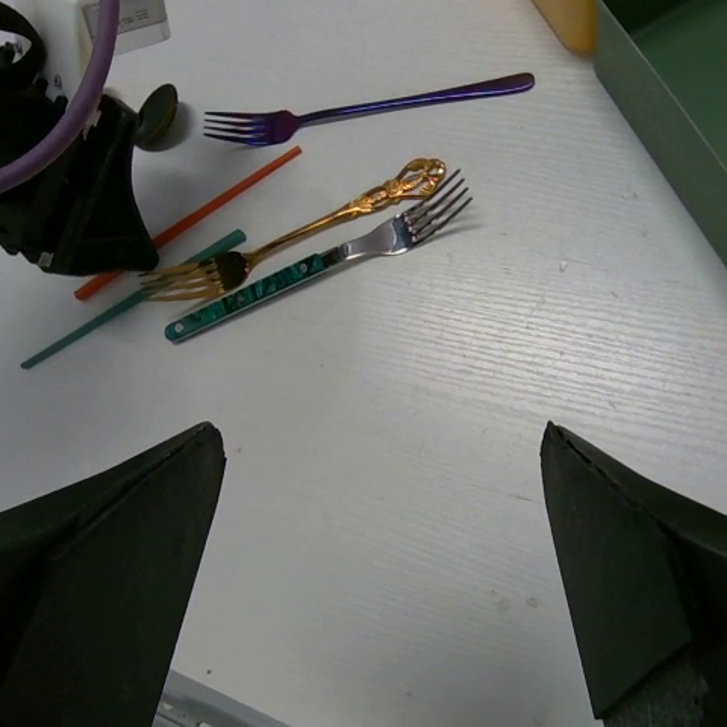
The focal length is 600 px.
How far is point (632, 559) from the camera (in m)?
0.092
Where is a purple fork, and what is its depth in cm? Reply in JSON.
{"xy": [256, 129], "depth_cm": 40.0}
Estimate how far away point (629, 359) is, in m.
0.314
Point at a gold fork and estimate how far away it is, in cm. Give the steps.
Pixel: (199, 280)
Edges: (147, 299), (444, 174)
Size in pixels = √((444 - 147)² + (299 - 174)²) = 322 px
Real size ≈ 21.4 cm
Distance from the camera = focal length · real size / size in pixels = 600 · 21.4 / 322 = 39.9 cm
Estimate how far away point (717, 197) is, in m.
0.279
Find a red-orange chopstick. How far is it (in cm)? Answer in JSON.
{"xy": [174, 230], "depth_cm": 40.3}
